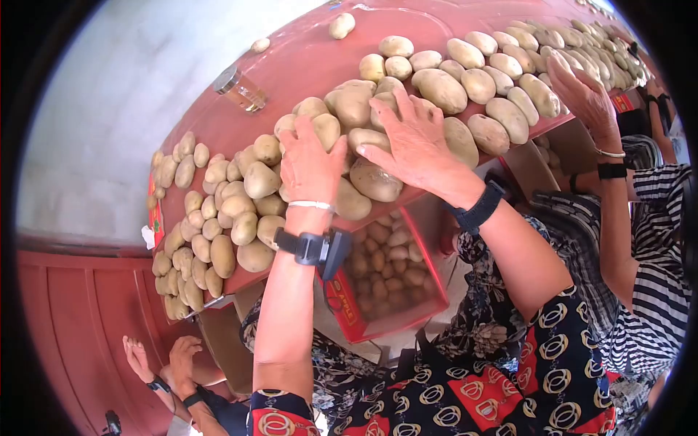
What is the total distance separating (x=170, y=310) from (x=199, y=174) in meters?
0.414

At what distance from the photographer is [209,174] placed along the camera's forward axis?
0.397 m

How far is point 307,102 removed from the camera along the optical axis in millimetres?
308

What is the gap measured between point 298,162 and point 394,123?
124 mm

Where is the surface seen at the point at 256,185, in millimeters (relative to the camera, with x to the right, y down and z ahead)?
(-161, -76, 330)

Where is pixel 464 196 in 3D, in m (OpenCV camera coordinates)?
(0.113, -0.038, 0.213)

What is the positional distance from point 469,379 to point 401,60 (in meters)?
0.535

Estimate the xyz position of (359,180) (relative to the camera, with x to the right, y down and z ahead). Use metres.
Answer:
(0.005, -0.076, 0.322)

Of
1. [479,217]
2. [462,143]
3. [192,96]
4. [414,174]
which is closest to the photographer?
[479,217]

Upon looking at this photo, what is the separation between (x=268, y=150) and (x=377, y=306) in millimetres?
538

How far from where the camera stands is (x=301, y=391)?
20.2 centimetres

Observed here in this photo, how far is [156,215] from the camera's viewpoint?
1.882 ft

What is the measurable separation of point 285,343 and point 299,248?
0.367 ft

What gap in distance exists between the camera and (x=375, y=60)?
1.094 ft

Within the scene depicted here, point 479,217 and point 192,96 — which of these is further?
point 192,96

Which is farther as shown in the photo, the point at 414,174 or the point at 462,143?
the point at 462,143

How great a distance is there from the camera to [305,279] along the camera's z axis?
0.814ft

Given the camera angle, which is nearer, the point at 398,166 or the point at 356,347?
the point at 398,166

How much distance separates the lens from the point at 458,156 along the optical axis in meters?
0.294

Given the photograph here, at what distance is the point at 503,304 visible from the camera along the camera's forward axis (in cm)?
25.3

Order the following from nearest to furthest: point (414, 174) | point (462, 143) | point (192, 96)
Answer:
point (414, 174), point (462, 143), point (192, 96)

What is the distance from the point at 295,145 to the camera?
250mm

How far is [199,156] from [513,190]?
957 mm
